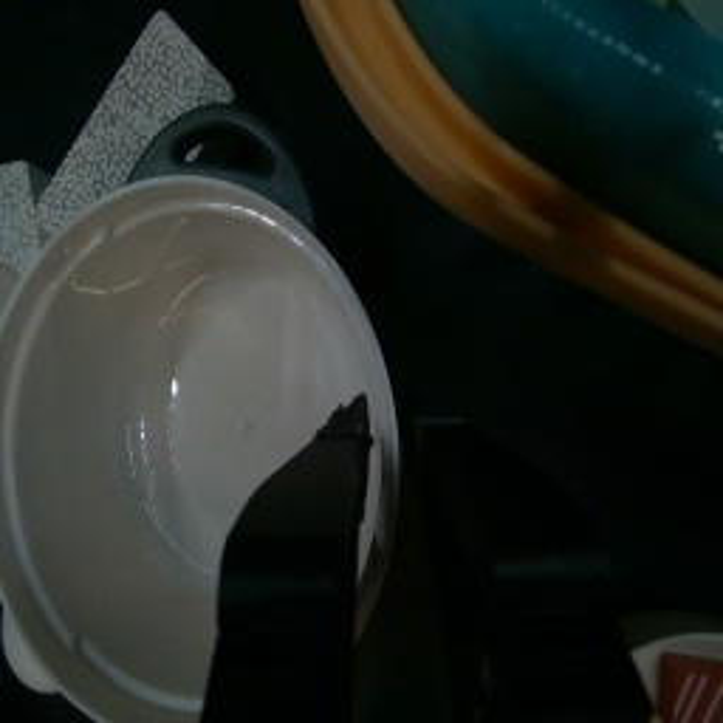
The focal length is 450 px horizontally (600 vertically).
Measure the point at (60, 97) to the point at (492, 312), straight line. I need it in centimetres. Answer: 18 cm
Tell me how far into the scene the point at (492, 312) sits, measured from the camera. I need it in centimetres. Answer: 16 cm
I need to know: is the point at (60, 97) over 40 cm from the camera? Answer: no
